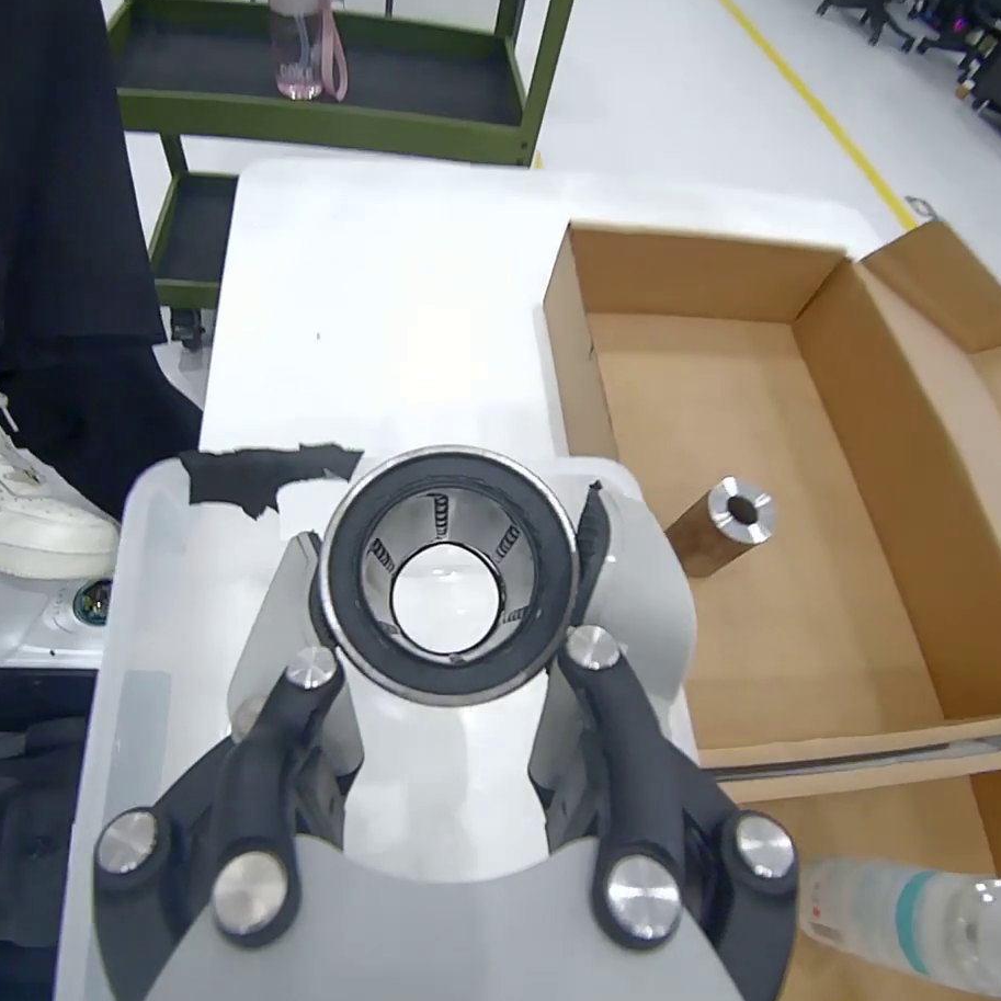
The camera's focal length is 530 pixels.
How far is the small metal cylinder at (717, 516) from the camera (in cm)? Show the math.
Physical size ≈ 3.5 cm
Endpoints: (705, 496), (740, 554)
Size in pixels = √((740 - 705)² + (554 - 496)²) = 68 px
Distance from the camera = focal length · physical size / size in pixels = 530 · 3.5 / 68 = 27.3 cm
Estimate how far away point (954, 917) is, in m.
0.159
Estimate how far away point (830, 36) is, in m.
2.453
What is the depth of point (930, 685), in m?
0.290
